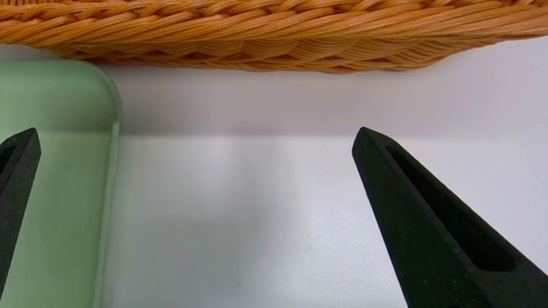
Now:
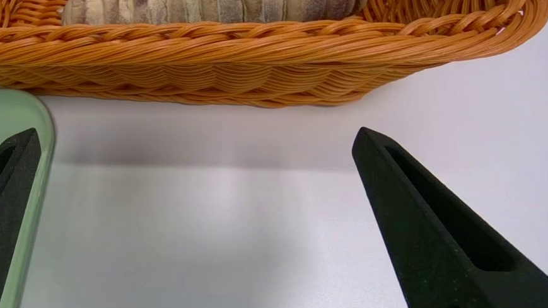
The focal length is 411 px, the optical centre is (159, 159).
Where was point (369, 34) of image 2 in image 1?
[486, 6]
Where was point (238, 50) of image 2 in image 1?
[348, 24]
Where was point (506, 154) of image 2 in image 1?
out of view
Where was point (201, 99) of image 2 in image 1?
[269, 66]
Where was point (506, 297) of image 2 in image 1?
on the gripper
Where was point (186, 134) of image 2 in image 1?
[253, 102]
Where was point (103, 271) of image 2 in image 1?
[181, 241]
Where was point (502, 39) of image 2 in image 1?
out of view
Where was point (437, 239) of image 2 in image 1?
on the gripper
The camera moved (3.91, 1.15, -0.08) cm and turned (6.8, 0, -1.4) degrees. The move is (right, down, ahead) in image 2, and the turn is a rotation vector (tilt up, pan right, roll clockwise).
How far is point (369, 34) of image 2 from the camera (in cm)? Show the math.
Match in image 1: (486, 6)
Lens distortion: small
Without the rotation = (486, 6) rotated by (-6.8, 0, 1.4) degrees = (478, 67)
Parallax in x = 478 - 369 = 109 px
Pixels from centre = 478 - 159 = 319 px
Depth = (focal length * move right - pixels from centre * move ahead) / parallax = (411 * 3.91 - 319 * (-0.08)) / 109 = (1607.01 - (-25.52)) / 109 = 1632.53 / 109 = 15.0 cm
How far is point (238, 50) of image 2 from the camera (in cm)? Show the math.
Match in image 1: (348, 24)
Lens distortion: small
Without the rotation = (348, 24) rotated by (-6.8, 0, 1.4) degrees = (345, 81)
Parallax in x = 345 - 238 = 107 px
Pixels from centre = 345 - 159 = 186 px
Depth = (focal length * move right - pixels from centre * move ahead) / parallax = (411 * 3.91 - 186 * (-0.08)) / 107 = (1607.01 - (-14.88)) / 107 = 1621.89 / 107 = 15.2 cm
